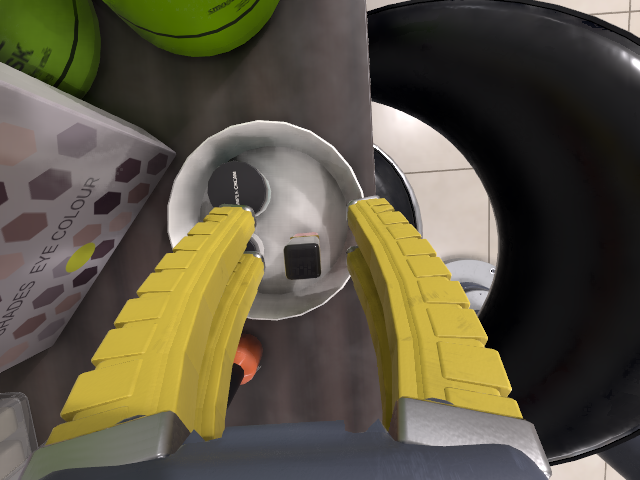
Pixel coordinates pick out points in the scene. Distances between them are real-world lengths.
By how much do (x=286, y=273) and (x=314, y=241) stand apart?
24 mm

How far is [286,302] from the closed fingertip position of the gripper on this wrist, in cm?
7.9

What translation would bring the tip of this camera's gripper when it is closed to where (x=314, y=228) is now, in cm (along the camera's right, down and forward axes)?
(0.5, -1.0, 6.8)

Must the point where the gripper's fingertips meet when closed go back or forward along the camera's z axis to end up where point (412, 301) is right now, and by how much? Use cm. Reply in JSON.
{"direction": "back", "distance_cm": 6.9}

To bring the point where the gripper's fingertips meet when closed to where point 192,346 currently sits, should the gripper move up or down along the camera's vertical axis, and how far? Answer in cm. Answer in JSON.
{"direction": "down", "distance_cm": 2.9}

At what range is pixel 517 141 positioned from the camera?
23.5 cm

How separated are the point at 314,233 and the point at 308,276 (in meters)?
0.062

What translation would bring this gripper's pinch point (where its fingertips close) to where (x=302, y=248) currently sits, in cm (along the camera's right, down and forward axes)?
(0.0, 0.4, -0.5)

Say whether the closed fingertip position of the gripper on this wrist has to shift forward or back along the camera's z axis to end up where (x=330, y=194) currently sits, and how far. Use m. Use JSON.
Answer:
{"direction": "forward", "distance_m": 0.065}

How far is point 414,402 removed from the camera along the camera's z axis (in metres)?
0.053

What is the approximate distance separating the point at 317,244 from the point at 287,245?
1.6cm

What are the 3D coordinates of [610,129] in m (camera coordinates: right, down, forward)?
(0.200, -0.076, 0.182)

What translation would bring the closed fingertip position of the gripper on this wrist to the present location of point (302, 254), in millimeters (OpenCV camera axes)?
(0, 7, -5)

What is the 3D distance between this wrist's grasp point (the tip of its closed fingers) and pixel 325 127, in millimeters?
112

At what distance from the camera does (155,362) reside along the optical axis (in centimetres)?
6.5

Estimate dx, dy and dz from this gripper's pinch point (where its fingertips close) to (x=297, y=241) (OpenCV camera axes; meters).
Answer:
(-0.004, 0.000, 0.009)

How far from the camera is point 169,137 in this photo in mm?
211

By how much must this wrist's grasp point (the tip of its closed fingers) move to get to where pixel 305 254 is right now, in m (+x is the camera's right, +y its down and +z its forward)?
(0.002, 0.007, -0.005)

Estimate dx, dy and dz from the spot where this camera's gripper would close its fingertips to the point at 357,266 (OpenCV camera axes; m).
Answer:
(0.029, 0.014, -0.007)

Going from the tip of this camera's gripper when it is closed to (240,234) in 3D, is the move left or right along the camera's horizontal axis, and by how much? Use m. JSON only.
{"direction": "left", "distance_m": 0.027}
